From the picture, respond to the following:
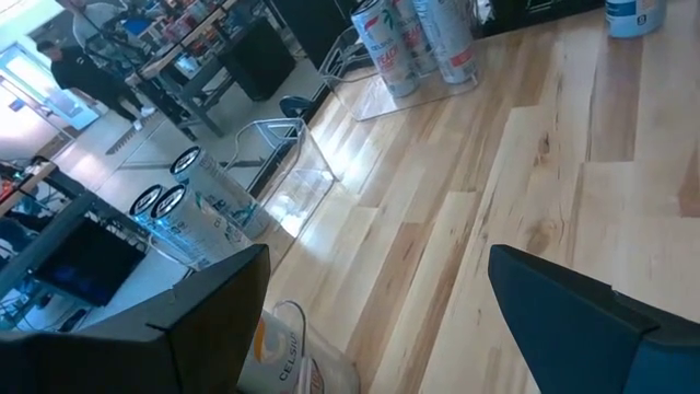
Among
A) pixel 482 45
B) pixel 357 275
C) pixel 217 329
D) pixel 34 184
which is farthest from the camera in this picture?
pixel 34 184

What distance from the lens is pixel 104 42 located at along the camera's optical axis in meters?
3.23

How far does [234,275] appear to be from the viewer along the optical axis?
81mm

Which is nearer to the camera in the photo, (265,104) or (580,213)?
(580,213)

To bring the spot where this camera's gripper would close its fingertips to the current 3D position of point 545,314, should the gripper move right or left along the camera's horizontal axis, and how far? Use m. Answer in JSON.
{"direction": "right", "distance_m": 0.035}

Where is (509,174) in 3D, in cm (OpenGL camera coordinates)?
(17.6, 2.9, -39.7)

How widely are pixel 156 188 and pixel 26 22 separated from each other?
3.98 meters

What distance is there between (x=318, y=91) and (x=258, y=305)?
2.384ft

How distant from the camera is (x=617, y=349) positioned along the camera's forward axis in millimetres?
63

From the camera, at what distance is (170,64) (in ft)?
10.73

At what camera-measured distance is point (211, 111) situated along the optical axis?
3.78m

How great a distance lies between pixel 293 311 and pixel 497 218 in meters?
0.23

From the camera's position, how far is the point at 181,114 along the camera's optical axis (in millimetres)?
3634

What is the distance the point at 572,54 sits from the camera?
1.551ft

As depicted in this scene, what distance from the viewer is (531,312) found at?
0.09 meters

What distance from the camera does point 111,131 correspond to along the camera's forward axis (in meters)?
3.84

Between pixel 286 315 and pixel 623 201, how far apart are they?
0.31 m

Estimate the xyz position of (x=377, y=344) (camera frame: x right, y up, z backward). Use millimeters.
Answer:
(25, -140, -344)

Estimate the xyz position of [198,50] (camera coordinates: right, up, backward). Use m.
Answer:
(-1.522, 1.477, -3.473)

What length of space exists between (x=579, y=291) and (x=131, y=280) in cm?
315.2

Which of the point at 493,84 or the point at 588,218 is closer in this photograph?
the point at 588,218

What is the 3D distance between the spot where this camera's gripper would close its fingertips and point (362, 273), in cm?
30.9

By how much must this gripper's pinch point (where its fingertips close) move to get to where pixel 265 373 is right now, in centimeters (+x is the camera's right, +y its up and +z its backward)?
(-7.0, -9.9, -13.0)

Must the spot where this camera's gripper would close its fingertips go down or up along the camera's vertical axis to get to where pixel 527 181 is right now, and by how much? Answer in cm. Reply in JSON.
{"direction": "up", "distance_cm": 4.0}

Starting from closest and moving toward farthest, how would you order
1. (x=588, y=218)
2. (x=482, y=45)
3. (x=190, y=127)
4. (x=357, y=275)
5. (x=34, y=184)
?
(x=588, y=218) → (x=357, y=275) → (x=482, y=45) → (x=34, y=184) → (x=190, y=127)

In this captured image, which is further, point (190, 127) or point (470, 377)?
point (190, 127)

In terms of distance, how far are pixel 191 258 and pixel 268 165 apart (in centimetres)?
26.7
